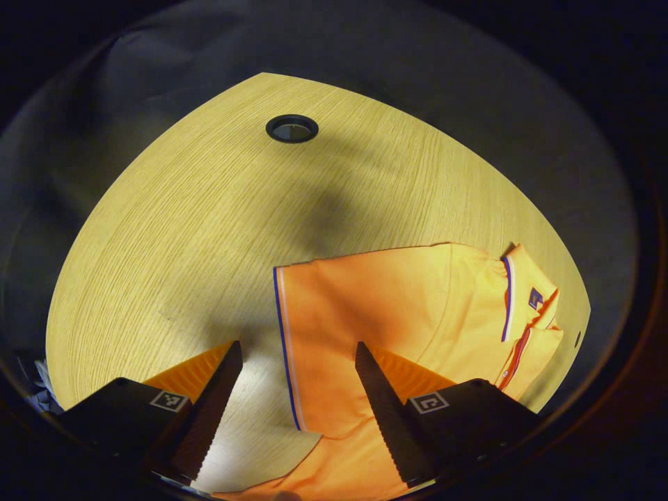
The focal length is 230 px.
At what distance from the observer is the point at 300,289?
0.541 ft

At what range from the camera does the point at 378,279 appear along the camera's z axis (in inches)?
7.08

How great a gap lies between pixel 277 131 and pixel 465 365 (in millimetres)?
348

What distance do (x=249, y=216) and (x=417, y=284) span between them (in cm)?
15.9

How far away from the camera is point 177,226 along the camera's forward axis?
15.9 centimetres

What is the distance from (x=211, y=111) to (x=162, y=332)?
0.967 feet

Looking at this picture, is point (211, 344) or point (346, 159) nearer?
point (211, 344)

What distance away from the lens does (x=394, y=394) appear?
8.4cm

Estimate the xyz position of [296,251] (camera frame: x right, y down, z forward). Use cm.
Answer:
(-2.9, 0.1, 17.4)

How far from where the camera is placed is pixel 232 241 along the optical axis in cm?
16.7

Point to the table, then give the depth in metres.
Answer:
[189, 229], 0.161 metres

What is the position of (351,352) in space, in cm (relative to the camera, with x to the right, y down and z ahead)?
(1.6, 9.0, 15.9)

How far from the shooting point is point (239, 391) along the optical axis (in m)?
0.13

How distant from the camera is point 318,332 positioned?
0.519ft

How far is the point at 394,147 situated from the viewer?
22.9cm

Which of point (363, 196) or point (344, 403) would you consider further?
point (363, 196)

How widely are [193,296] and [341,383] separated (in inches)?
5.60

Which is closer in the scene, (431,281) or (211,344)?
(211,344)
